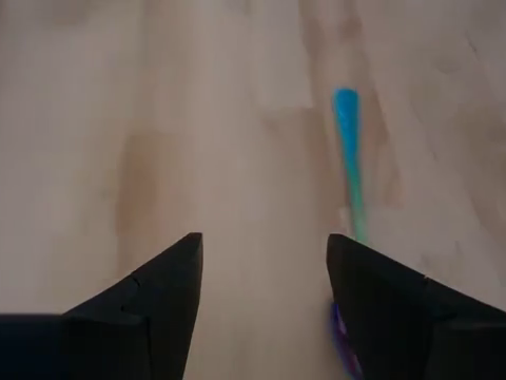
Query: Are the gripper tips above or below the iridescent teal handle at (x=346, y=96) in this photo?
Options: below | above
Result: below
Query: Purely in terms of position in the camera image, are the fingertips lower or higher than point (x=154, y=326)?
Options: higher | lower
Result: higher
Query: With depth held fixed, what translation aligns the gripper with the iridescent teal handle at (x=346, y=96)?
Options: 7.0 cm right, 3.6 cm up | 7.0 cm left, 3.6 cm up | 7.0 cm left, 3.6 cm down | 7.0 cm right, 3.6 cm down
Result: 7.0 cm right, 3.6 cm up
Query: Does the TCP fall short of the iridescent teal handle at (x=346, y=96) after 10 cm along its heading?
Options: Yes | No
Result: Yes
